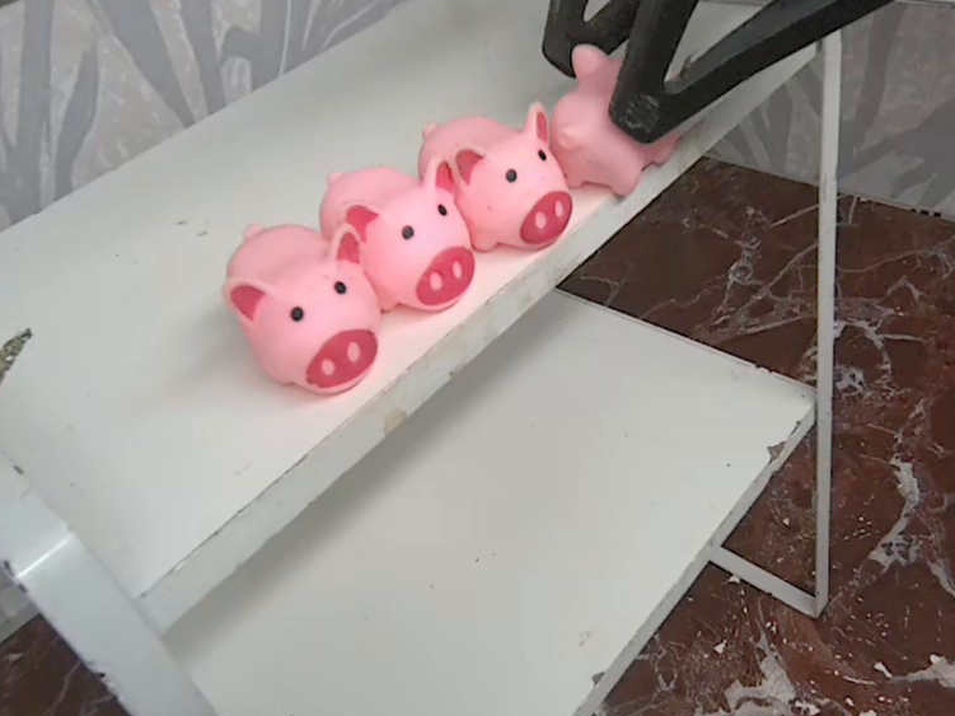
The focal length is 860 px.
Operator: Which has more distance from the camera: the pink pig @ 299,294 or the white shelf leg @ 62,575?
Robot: The pink pig
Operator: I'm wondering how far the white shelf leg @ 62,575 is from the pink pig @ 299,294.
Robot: 7.1 centimetres
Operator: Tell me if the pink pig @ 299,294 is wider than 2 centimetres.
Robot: Yes
